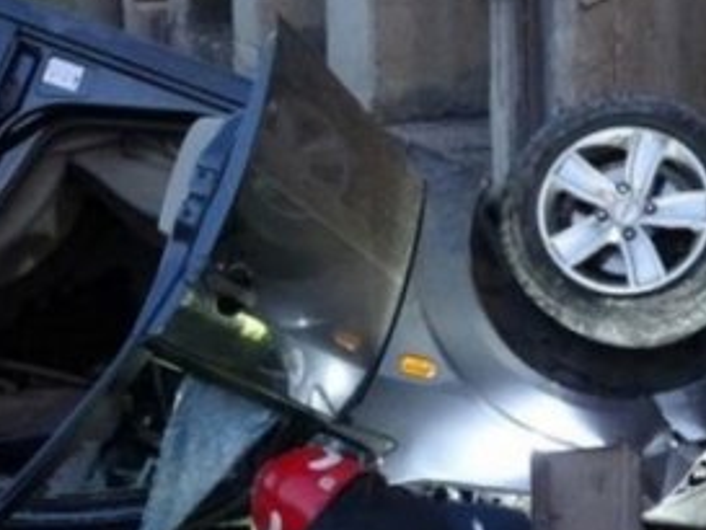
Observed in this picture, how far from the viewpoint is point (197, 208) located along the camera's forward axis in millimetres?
4239

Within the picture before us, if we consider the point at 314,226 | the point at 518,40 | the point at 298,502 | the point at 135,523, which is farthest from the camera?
the point at 518,40

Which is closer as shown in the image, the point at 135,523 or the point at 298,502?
the point at 298,502

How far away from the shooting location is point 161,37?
16.4 metres

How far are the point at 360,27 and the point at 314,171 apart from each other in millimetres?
6287

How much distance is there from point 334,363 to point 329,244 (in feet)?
0.91

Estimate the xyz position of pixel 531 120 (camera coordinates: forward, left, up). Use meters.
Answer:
(8.47, -0.69, 0.56)

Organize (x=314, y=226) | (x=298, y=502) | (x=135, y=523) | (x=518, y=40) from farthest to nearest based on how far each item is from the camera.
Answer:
1. (x=518, y=40)
2. (x=135, y=523)
3. (x=314, y=226)
4. (x=298, y=502)

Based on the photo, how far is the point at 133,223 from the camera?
5.58 metres

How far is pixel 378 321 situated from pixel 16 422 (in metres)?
1.65

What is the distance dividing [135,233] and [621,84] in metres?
2.73

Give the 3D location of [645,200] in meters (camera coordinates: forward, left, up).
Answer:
(4.82, -0.64, 0.14)

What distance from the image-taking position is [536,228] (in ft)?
15.8

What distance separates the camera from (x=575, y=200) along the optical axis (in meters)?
4.85

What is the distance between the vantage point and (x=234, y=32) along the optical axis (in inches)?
561

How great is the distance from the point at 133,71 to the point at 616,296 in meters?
1.42

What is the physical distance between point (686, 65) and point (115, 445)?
3539mm

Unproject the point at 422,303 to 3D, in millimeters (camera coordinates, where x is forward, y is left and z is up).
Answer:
(4754, -151, -83)

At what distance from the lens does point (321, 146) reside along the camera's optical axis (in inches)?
182

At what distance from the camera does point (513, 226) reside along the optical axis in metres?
4.86

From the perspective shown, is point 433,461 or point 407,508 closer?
point 407,508

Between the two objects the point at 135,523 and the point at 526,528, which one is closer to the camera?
the point at 526,528

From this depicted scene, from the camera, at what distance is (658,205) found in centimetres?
481
